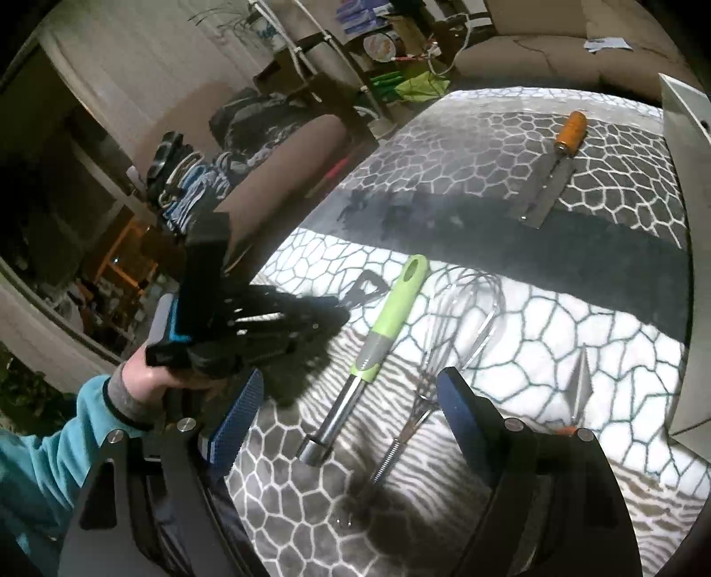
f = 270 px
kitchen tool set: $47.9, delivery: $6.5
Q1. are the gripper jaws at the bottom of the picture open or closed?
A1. open, with nothing between them

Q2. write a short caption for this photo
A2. a whisk and some other hand tools lie on a patterned cloth in a cluttered living room.

Q3. Compared to the spot at column 416, row 330, how much farther from the lens is the spot at column 272, row 108, in millimeters? Return JSON.
A3. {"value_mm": 617}

Q4. How far do you reckon the spot at column 416, row 330 is from the whisk at pixel column 449, row 320, in millimeters? Return JSON.
A4. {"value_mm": 28}

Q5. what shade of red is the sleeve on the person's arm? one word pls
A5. teal

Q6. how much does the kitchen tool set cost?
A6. the kitchen tool set costs $47.9.

Q7. Determine whether the spot at column 434, row 281 is located at a distance greater than 140mm from the camera. Return JSON.
A7. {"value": true}

Q8. What's the z-distance of the whisk at pixel column 449, row 320 from the camera, in millimeters? Return JSON.
A8. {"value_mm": 205}

